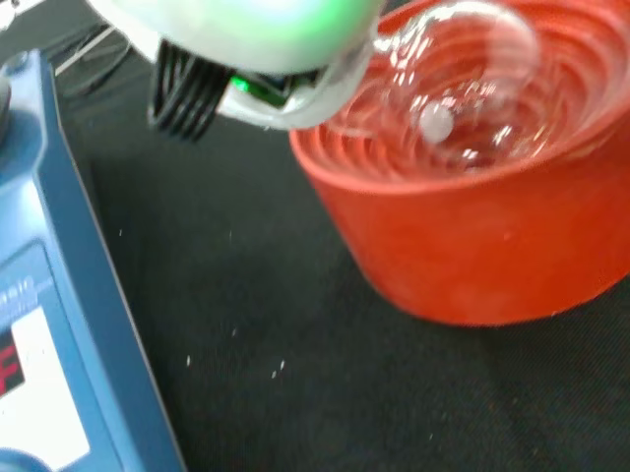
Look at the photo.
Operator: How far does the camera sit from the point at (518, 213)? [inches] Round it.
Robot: 5 inches.
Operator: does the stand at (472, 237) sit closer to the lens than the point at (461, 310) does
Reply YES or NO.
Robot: YES.
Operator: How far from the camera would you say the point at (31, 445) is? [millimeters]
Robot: 127 millimeters.
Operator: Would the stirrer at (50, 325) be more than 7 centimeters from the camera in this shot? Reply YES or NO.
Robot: YES.
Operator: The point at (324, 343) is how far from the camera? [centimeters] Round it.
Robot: 17 centimeters.
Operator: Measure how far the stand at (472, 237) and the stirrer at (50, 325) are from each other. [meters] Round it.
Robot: 0.10 meters.
